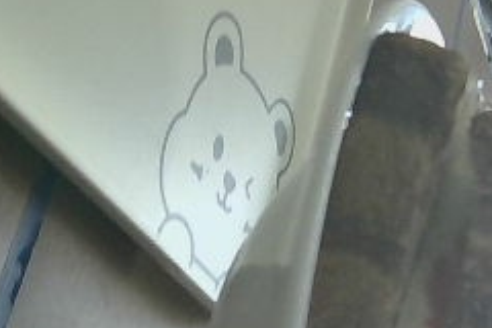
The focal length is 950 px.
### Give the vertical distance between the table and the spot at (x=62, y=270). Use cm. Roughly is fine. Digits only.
0

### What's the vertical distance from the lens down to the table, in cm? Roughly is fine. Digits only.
17

